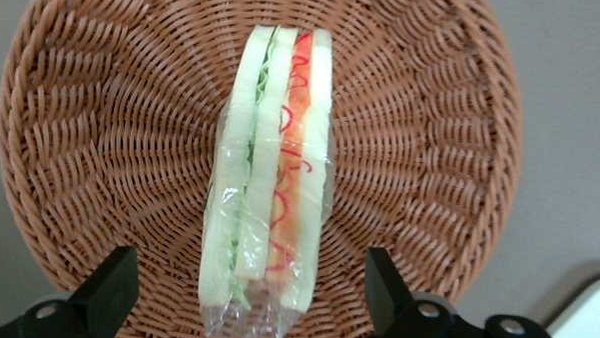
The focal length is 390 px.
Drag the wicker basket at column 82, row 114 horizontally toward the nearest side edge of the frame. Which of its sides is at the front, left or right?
Left

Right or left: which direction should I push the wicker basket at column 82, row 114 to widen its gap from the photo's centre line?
Left

